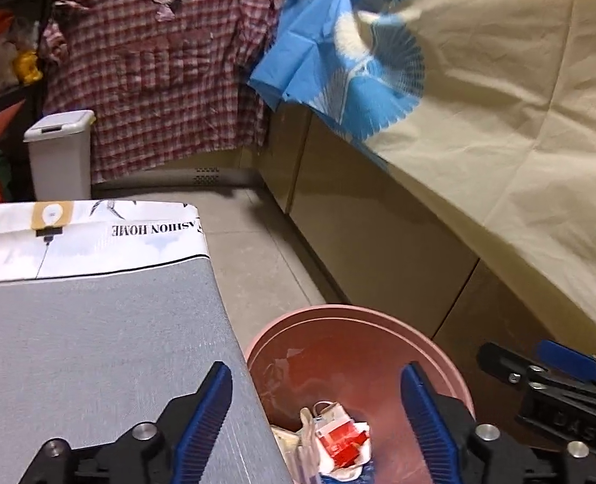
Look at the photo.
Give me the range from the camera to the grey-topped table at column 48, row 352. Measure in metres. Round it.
Around 0.21 m.
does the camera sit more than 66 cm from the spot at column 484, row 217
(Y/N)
N
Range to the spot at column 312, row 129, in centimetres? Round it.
About 81 cm from the camera.
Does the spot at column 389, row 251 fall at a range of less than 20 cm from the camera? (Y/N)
N
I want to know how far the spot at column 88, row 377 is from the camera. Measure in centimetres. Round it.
Roughly 20 cm from the viewpoint.
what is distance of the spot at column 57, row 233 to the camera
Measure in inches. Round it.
Approximately 13 in.
